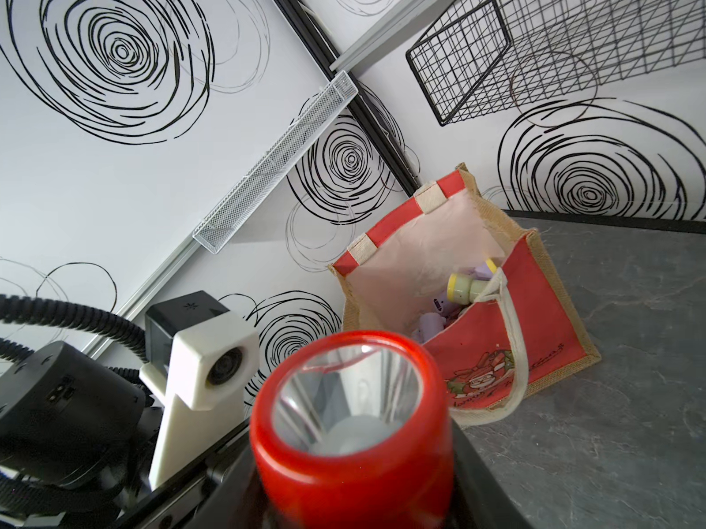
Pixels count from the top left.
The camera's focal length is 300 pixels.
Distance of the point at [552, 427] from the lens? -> roughly 362 mm
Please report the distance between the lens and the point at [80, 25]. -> roughly 521 mm
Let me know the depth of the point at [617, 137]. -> roughly 420 mm
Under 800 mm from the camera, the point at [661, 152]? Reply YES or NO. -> YES
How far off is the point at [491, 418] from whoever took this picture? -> roughly 299 mm
